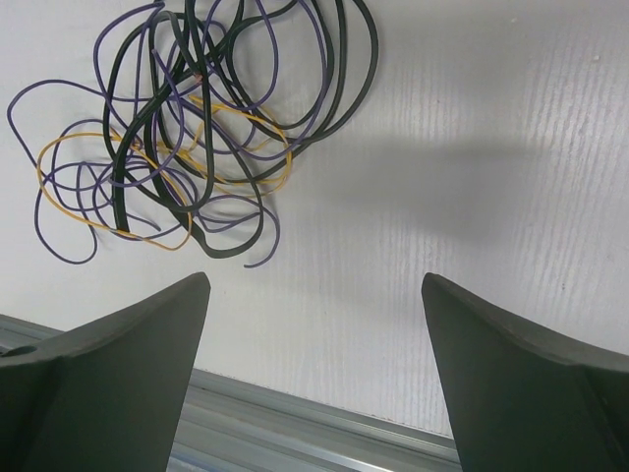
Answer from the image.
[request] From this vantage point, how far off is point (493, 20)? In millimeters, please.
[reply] 172 mm or so.
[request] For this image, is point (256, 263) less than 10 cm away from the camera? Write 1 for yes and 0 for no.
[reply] 0
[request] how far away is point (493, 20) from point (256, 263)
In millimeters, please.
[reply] About 184 mm, straight-line.
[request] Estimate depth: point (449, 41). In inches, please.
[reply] It's about 7.1 in away.
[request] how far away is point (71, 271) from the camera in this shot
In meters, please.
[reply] Around 0.324 m.
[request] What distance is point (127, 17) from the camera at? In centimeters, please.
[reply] 23.4 cm.
